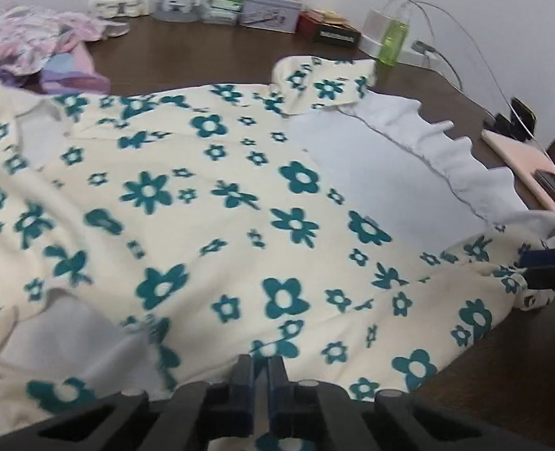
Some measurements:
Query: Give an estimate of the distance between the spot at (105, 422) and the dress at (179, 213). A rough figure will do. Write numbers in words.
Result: One hundred fifty-eight millimetres
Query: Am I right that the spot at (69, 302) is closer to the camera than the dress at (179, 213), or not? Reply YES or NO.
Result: YES
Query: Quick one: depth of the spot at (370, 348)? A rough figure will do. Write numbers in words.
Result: One hundred eighty-six millimetres
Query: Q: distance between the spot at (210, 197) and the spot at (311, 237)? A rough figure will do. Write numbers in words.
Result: Sixty-seven millimetres
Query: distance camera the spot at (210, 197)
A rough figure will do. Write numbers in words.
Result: Two hundred thirty-five millimetres
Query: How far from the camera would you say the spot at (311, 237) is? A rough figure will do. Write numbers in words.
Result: Two hundred thirty-four millimetres
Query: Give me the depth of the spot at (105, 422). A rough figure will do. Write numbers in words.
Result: Seventy-one millimetres
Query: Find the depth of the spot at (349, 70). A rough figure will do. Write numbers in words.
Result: Four hundred five millimetres
